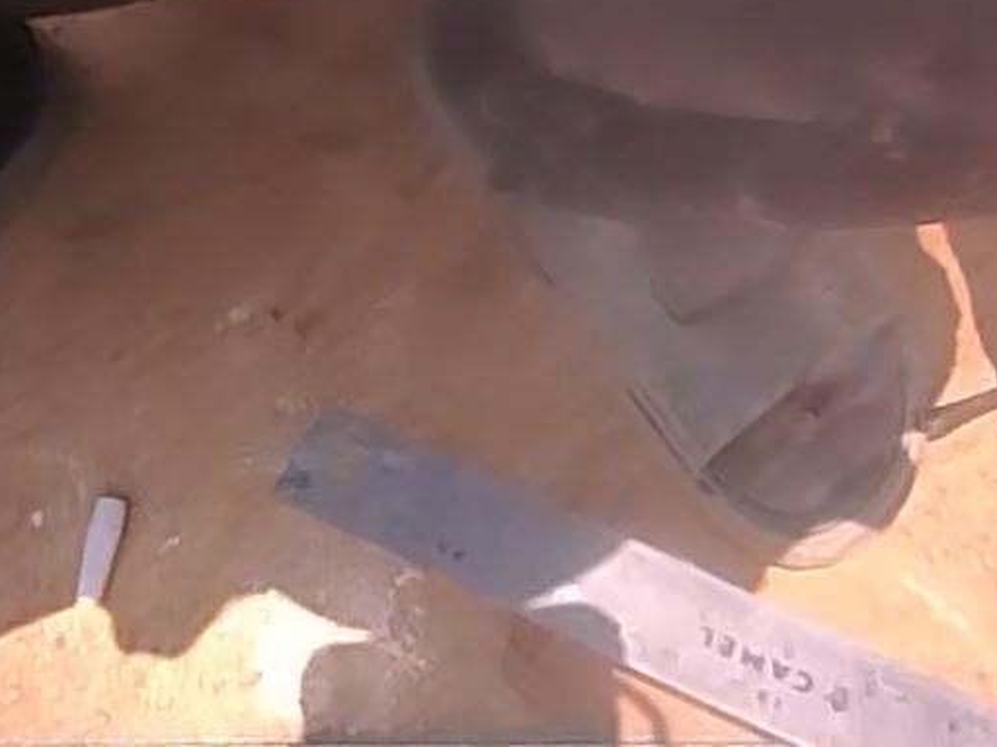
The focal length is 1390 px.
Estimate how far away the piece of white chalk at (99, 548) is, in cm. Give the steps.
Opposite edges: (115, 495), (83, 602)
Physical size ≈ 3.8 cm
Apparent size = sqrt((115 - 83)^2 + (602 - 495)^2) = 112 px
Depth = focal length * physical size / apparent size = 1390 * 3.8 / 112 = 47.2 cm
